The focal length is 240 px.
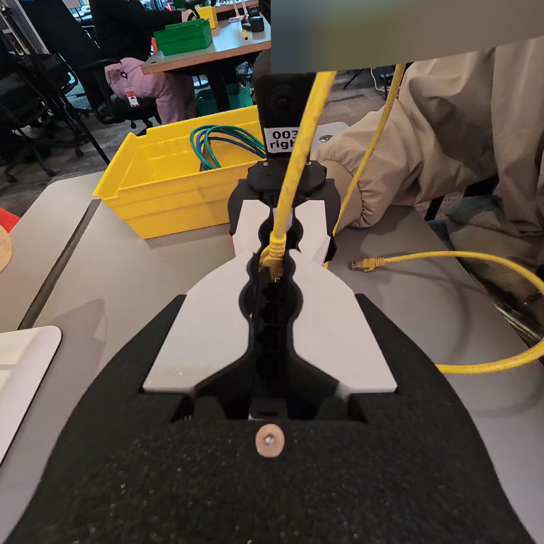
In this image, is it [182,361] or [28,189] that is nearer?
[182,361]

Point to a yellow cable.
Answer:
(293, 176)

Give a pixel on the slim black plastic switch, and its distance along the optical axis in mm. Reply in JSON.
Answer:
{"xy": [271, 327], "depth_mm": 129}

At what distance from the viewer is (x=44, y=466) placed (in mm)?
235

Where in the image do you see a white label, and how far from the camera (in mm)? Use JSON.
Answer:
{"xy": [281, 140], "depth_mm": 220}

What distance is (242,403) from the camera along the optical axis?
23.1 centimetres

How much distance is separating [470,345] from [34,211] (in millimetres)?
816

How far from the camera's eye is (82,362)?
297 mm

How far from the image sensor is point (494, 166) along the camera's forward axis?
35.2 centimetres

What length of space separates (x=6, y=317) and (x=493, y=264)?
709 mm

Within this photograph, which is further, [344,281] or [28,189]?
[28,189]

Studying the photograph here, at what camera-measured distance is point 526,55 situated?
252mm

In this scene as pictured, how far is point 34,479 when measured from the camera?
0.229 metres

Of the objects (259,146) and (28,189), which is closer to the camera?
(259,146)

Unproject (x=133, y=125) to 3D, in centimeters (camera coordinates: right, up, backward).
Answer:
(-130.2, 137.7, -230.4)

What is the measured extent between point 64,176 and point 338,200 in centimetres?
290.5

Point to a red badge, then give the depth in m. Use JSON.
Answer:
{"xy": [131, 97], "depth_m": 1.719}

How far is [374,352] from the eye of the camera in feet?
0.234

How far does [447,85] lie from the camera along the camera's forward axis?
0.300 meters

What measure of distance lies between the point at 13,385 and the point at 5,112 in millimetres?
2721

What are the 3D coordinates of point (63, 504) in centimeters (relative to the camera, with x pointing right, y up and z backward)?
(-3.8, -4.2, -4.4)
